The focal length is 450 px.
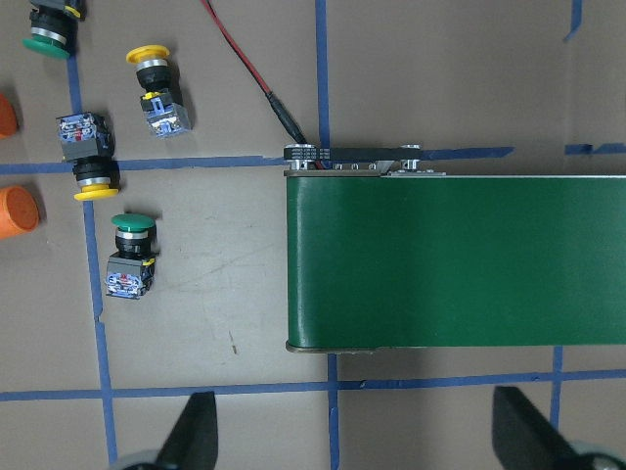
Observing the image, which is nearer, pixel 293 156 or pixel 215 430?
pixel 215 430

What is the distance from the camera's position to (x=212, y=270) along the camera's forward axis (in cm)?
46.6

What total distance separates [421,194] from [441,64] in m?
0.14

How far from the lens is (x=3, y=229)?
1.365 ft

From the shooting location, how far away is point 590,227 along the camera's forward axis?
1.278 ft

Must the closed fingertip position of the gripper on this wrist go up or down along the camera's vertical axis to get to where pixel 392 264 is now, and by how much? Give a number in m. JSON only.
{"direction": "up", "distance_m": 0.033}

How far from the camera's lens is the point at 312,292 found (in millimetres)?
393

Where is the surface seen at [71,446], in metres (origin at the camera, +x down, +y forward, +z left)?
(0.228, 0.491, 0.265)

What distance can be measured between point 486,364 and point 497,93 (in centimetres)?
27.9

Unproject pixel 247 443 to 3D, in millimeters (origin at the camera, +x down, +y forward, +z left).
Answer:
(224, 493, 74)

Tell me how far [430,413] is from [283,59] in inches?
15.62

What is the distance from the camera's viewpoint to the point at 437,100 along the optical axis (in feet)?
1.45

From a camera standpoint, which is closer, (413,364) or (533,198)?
(533,198)

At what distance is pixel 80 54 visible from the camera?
0.43m

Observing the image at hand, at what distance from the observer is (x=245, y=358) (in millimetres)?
479

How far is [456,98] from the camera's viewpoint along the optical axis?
442 millimetres

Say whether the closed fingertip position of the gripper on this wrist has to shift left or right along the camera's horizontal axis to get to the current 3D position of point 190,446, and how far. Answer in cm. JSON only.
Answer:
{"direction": "left", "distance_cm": 4.5}

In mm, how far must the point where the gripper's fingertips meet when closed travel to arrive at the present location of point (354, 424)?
362

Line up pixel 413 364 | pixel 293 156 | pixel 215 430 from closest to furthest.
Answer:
pixel 215 430, pixel 293 156, pixel 413 364

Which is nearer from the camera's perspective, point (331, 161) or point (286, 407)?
point (331, 161)

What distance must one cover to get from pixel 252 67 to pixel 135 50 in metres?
0.10

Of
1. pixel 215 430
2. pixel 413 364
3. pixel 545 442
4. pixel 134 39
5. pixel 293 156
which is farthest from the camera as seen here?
pixel 413 364

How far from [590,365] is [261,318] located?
35.4cm

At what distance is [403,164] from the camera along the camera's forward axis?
411 millimetres

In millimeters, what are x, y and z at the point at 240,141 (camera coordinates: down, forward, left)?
(-94, 446, 74)

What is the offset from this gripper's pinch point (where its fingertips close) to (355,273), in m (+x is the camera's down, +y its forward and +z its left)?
(-0.026, 0.231, -0.022)

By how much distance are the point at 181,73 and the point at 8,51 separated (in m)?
0.17
